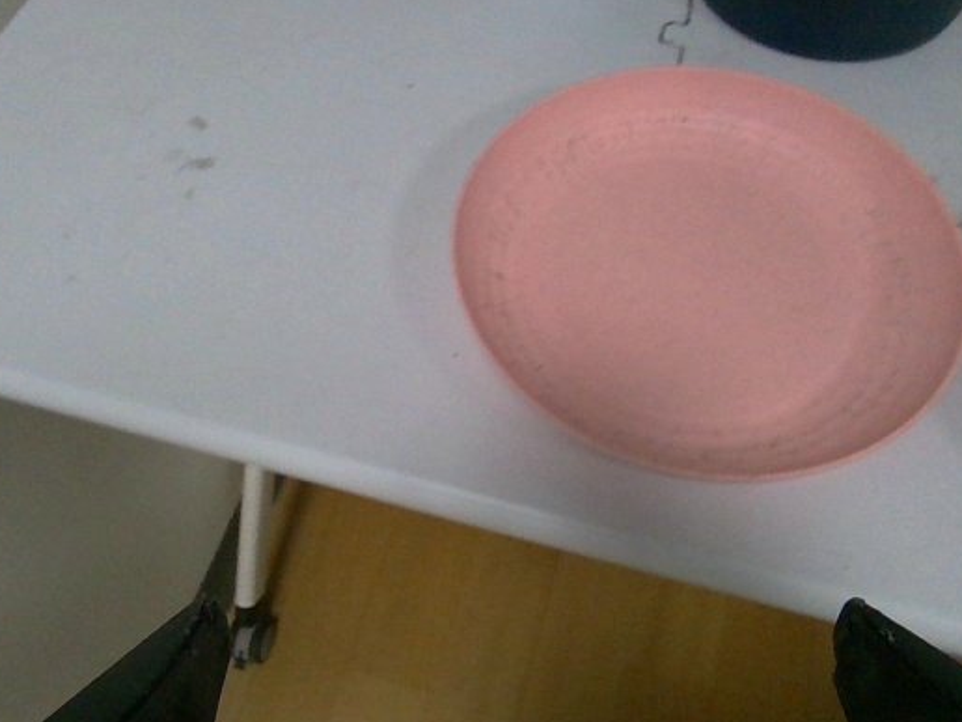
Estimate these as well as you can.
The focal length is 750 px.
* **the pink plate @ (711, 269) lateral displacement:** Right 11.8 cm
* **depth reading for the pink plate @ (711, 269):** 35.8 cm
